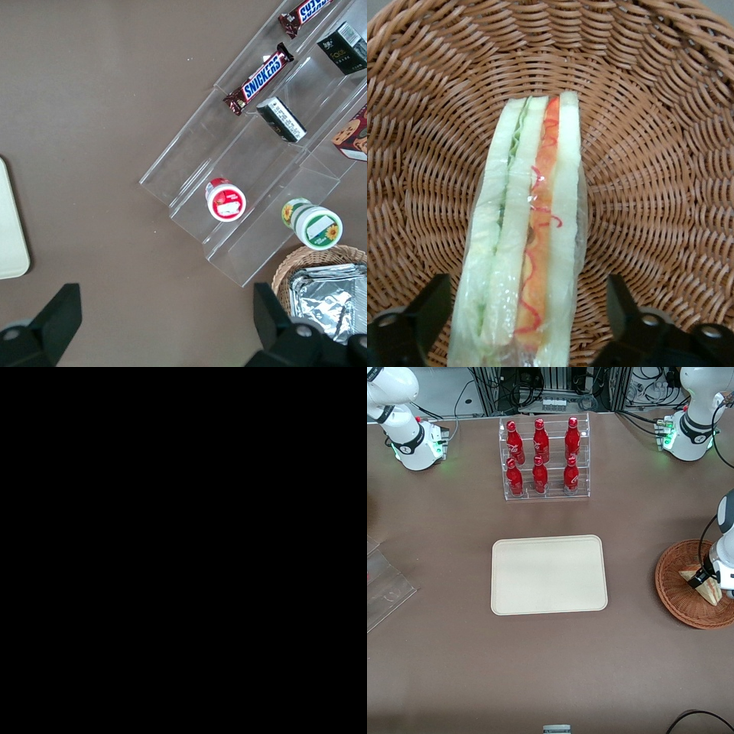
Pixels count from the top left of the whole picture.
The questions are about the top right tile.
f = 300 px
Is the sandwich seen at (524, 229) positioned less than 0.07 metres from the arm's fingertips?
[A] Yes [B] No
A
